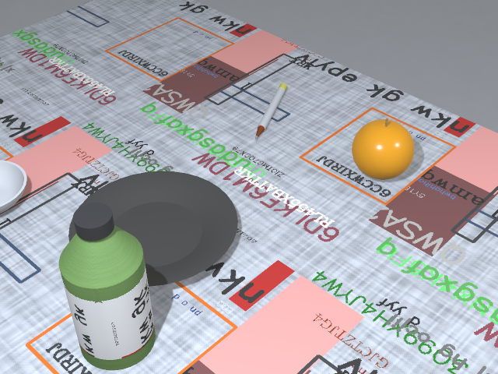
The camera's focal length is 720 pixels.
How far from the camera would you say the plate seen at (171, 221) is in inches? 30.0
What is the depth value of point (61, 305) in inches? 26.8
Tell me how far into the scene the pen seen at (271, 109) sits, measured from the camera. Measure in inches. 35.9
